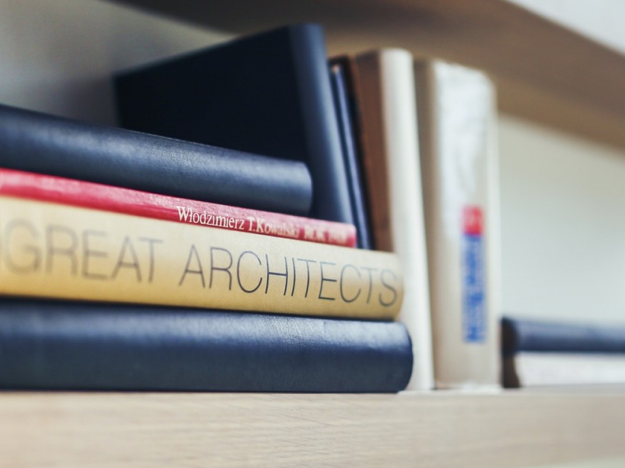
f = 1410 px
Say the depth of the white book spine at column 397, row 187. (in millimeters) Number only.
886

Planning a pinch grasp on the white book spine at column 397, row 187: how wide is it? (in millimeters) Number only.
32

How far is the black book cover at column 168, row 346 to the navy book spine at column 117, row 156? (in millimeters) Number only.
94

